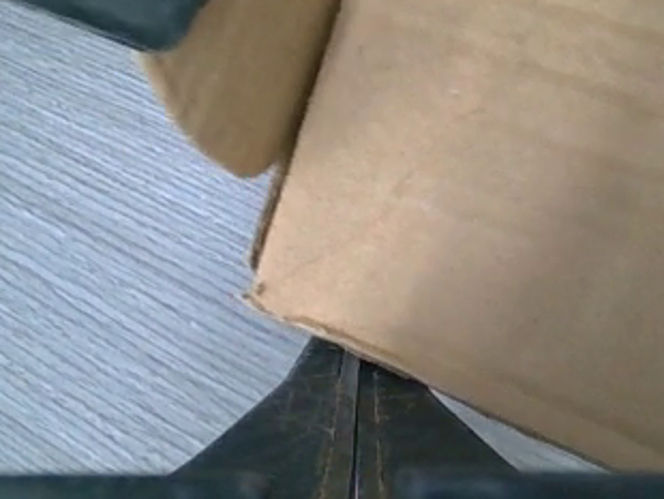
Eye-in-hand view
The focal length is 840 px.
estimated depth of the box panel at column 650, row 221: 9.3 centimetres
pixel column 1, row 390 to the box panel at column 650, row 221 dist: 22.2 centimetres
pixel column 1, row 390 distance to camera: 26.1 centimetres
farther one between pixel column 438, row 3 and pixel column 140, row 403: Pixel column 140, row 403
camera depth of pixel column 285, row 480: 8.0 centimetres
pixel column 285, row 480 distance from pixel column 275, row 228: 4.5 centimetres
